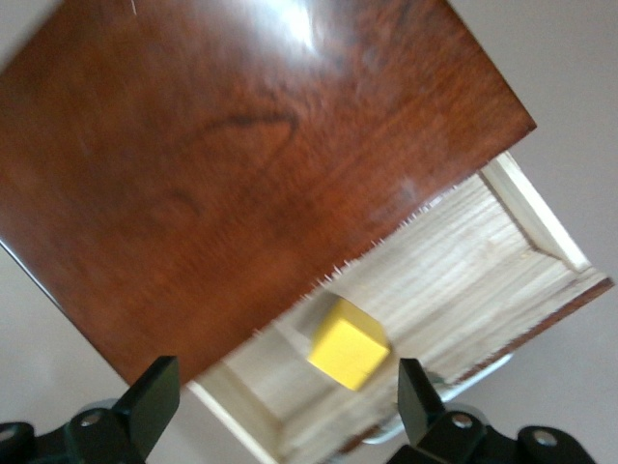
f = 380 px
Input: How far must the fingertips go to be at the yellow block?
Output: 0.151 m
